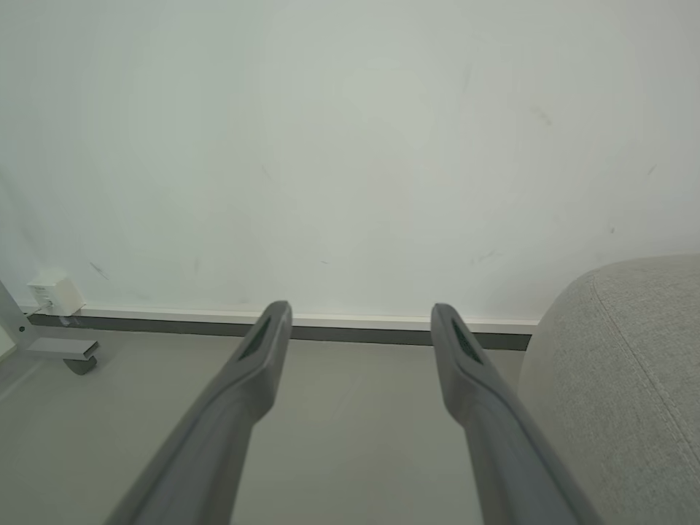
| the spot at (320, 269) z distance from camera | 69.5 cm |
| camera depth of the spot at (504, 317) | 65.8 cm |
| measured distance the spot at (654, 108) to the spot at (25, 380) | 127.3 cm |
